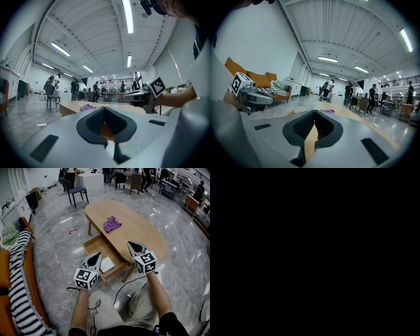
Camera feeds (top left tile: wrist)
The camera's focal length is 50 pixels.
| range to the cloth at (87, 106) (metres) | 0.42 |
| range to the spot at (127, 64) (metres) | 3.02 |
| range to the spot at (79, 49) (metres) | 2.26 |
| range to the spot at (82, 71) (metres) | 4.68 |
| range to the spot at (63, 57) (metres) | 2.65 |
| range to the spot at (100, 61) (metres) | 3.31 |
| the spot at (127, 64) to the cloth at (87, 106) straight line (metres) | 3.43 |
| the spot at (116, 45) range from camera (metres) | 2.08 |
